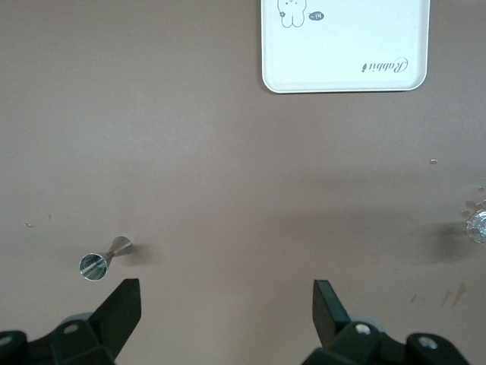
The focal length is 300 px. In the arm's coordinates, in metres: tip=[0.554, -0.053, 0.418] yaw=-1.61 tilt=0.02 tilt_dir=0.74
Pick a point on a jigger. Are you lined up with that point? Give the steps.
Jigger: pixel (95, 264)
Going straight down, the gripper lands at: (243, 200)
Error right in the image ≈ -0.259 m
Error up in the image ≈ -0.094 m
Image right, in the arm's axes = (cos(yaw), sin(yaw)) = (cos(-1.61), sin(-1.61)) = (-0.039, -0.999)
Image up, in the arm's axes = (-sin(yaw), cos(yaw)) = (0.999, -0.039)
Move = error right × image right + error up × image up = -0.259 × (-0.039, -0.999) + (-0.094) × (0.999, -0.039) = (-0.084, 0.262) m
New position = tip + move = (0.554, -0.053) + (-0.084, 0.262) = (0.470, 0.209) m
Distance to move = √((-0.084)² + 0.262²) = 0.275 m
Lined up (within 0.02 m)? 0.275 ≥ 0.02, so no
